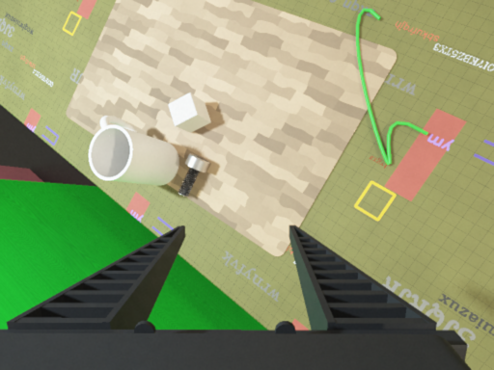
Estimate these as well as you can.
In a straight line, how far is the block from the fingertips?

Around 26 cm to the block.

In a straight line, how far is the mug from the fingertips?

Around 24 cm to the mug.

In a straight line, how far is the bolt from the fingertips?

Around 25 cm to the bolt.

